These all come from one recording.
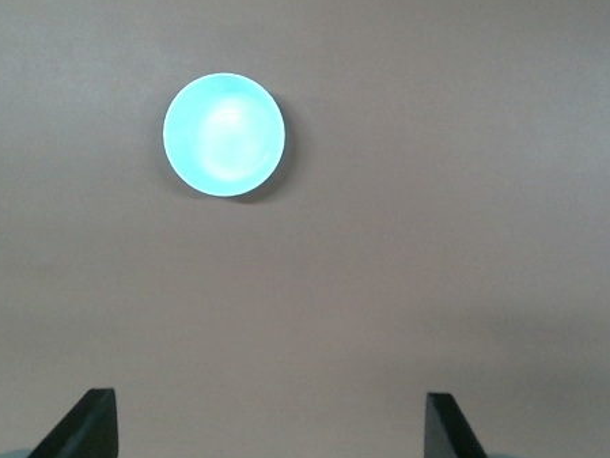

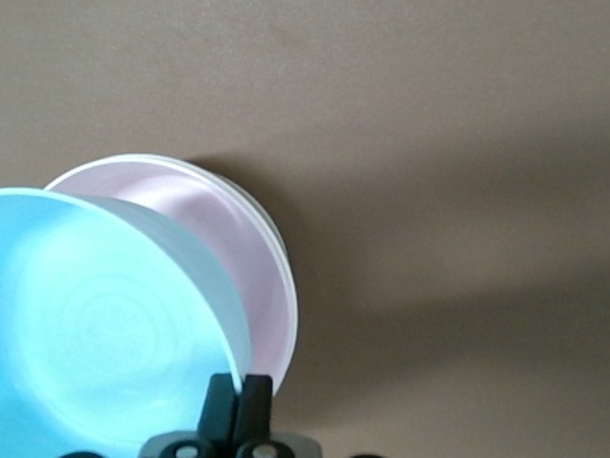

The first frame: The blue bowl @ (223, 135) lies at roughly 21.9 inches from the camera.
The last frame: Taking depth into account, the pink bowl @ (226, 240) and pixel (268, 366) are 2.4 inches apart.
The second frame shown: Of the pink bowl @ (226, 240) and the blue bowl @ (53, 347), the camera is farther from the pink bowl.
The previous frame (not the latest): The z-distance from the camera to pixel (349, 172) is 22.0 inches.
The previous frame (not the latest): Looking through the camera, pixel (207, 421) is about 23.3 inches away.
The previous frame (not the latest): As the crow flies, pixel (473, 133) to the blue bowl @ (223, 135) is 10.4 inches.
